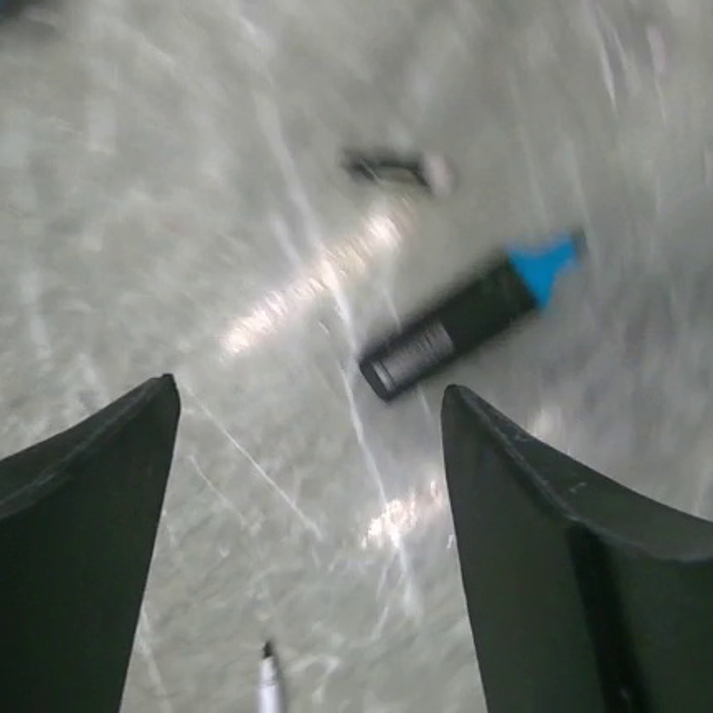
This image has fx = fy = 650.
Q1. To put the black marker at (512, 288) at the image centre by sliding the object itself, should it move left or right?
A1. Left.

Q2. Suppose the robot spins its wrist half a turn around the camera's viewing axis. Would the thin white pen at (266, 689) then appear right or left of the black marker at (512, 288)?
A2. Right.

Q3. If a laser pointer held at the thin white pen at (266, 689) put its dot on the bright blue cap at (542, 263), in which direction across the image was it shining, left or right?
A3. Right.

